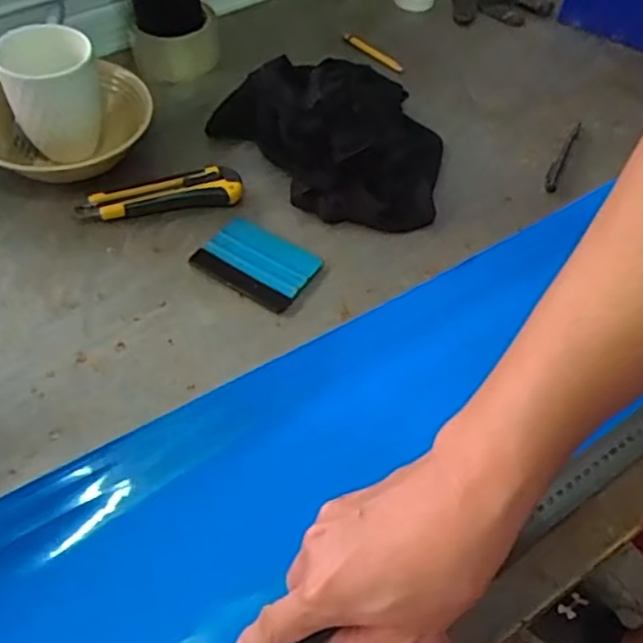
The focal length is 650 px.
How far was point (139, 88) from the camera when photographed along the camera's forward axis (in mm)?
639

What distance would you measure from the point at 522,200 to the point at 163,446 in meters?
0.425

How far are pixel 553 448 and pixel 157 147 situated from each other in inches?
20.96

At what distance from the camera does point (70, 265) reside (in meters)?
0.566

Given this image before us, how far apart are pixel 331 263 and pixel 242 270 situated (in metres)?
0.080

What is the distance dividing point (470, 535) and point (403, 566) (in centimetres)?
3.4

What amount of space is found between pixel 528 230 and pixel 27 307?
45.1 centimetres

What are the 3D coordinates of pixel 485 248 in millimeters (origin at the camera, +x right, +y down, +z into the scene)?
(152, -67, 605)

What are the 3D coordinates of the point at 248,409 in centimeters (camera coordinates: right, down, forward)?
(-5.4, 6.5, 48.5)

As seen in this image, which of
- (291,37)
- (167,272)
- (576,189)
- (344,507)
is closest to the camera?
(344,507)

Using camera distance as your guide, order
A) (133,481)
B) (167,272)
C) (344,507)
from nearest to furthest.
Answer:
1. (344,507)
2. (133,481)
3. (167,272)

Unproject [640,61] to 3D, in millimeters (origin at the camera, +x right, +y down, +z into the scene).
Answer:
(389, -318, 800)

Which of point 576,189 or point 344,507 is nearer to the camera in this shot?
point 344,507

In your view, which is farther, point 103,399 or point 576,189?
point 576,189

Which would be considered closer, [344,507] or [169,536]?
[344,507]

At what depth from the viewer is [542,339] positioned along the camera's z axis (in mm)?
302

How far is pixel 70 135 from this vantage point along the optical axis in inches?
23.36

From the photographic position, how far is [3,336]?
0.516 meters

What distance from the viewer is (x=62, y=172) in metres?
0.581

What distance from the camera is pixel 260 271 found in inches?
22.30

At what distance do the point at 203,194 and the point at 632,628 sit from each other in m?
0.950

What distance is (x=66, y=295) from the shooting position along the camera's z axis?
1.777 feet

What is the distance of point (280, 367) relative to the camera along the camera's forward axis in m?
0.506
